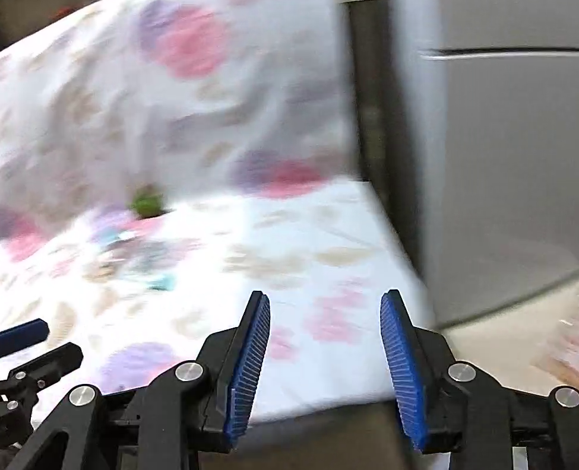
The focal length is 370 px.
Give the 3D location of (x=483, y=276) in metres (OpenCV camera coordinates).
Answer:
(0.402, 0.092, 0.687)

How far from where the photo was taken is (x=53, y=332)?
33.8cm

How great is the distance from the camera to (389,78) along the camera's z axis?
0.60m

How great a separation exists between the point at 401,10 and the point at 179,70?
35.4cm

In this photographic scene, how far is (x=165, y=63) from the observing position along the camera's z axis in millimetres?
459

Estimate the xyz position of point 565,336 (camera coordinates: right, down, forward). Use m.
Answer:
(0.600, 0.238, 0.617)

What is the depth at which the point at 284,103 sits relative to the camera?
0.48 m

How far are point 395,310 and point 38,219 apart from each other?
64.9cm

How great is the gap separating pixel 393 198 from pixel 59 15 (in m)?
1.01

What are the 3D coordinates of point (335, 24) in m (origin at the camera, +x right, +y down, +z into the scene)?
(0.056, -0.277, 0.424)

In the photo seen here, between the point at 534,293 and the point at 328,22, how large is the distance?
782mm

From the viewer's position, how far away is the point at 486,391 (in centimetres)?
6.6

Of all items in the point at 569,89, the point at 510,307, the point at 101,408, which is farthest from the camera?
the point at 510,307

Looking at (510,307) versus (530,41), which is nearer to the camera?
(530,41)

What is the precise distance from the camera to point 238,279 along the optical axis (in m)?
0.37

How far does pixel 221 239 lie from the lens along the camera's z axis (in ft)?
1.46

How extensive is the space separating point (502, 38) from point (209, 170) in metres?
0.48

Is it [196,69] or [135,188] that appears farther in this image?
[135,188]

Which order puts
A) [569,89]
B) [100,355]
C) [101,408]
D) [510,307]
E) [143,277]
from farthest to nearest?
[510,307], [569,89], [143,277], [100,355], [101,408]

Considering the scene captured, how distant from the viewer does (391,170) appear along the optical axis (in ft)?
2.34

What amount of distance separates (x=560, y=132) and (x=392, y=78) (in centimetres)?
32.6

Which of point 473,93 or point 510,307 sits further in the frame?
point 510,307

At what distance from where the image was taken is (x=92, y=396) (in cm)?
6.9
